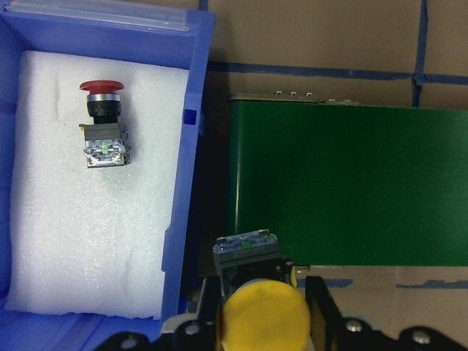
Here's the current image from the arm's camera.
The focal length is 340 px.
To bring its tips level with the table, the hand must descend 22 cm.
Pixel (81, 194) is 3 cm above the table.
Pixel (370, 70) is 0 cm above the table.
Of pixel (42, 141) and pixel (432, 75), pixel (432, 75) is lower.
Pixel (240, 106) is 7 cm above the table.
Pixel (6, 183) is 4 cm above the table.
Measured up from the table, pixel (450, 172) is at 7 cm.
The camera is 38 cm above the table.
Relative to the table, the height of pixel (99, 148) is 6 cm.
